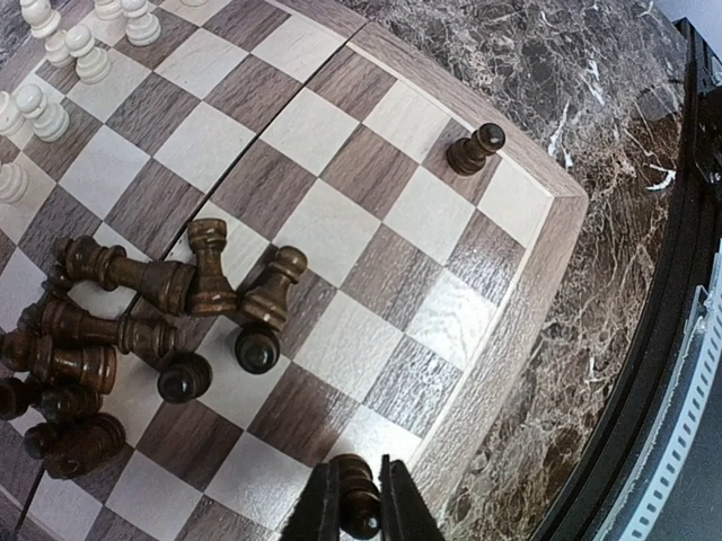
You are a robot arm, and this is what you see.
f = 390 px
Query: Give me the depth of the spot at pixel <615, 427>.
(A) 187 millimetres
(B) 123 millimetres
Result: A
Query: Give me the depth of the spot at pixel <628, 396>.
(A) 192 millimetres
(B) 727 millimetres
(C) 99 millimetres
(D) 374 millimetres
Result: A
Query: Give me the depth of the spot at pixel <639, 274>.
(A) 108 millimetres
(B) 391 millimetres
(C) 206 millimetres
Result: C
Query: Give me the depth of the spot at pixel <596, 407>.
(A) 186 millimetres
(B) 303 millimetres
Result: A
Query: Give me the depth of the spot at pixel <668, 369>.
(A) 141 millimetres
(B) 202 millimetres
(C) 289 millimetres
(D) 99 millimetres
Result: B
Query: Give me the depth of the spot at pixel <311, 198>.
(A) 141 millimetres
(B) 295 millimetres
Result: A
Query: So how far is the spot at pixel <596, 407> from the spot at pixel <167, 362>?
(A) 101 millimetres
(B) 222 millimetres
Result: B
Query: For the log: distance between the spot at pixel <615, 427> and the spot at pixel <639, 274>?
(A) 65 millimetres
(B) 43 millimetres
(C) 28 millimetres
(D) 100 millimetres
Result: D
